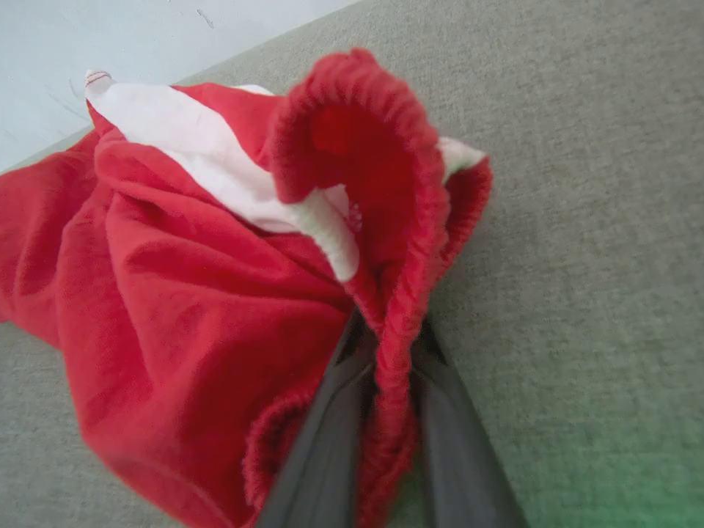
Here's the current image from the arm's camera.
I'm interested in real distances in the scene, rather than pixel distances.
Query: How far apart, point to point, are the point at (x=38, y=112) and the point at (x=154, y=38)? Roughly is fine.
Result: About 24 cm
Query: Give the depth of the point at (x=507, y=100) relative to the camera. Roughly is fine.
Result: About 12 cm
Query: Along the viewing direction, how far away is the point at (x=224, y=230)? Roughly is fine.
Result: About 11 cm
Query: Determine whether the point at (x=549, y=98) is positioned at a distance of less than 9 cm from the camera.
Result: No
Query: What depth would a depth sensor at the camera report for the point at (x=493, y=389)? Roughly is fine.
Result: About 8 cm
